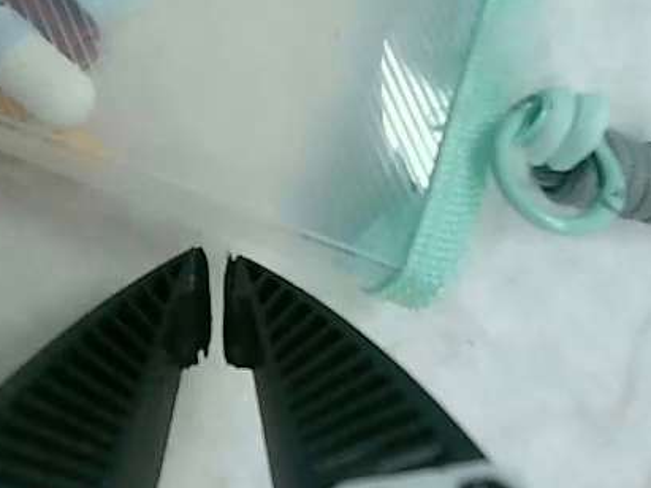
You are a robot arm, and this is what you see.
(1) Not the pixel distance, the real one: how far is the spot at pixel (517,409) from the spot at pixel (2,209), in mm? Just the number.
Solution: 129
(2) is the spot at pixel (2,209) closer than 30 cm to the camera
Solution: Yes
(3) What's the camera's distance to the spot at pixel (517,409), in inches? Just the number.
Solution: 7.2
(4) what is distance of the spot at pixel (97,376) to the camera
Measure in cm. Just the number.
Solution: 10.5
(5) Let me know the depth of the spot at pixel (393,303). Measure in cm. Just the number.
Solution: 17.9
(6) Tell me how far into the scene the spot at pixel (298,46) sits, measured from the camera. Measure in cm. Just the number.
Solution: 17.0
